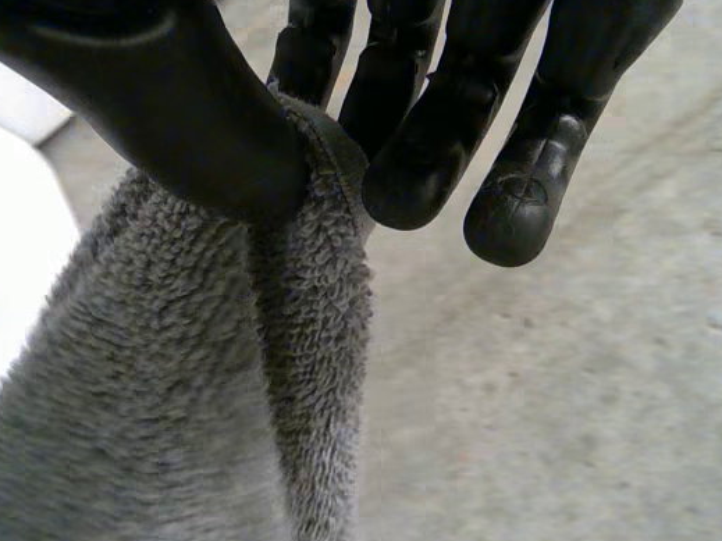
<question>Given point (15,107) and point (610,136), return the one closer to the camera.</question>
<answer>point (610,136)</answer>
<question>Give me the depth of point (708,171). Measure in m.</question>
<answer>0.572</answer>
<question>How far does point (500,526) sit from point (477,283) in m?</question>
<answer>0.246</answer>
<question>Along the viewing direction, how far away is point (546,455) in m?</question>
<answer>0.549</answer>
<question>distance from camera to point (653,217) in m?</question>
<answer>0.576</answer>
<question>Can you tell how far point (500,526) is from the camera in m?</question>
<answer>0.544</answer>
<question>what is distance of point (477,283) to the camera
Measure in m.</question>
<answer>0.607</answer>
